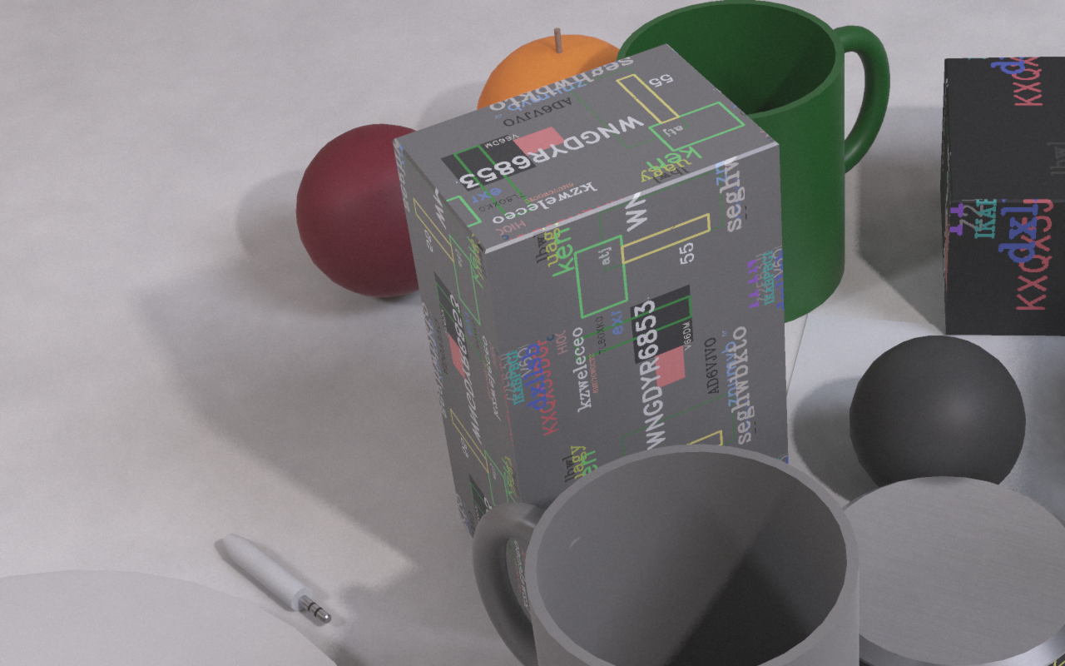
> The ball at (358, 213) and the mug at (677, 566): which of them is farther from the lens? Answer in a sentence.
Given the ball at (358, 213) and the mug at (677, 566), the farther one from the lens is the ball.
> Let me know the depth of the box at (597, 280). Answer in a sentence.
The photo places the box at (597, 280) at a depth of 54.3 centimetres.
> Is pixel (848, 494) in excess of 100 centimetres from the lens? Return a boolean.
false
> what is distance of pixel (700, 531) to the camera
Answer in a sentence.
Pixel (700, 531) has a depth from the camera of 55.0 centimetres.
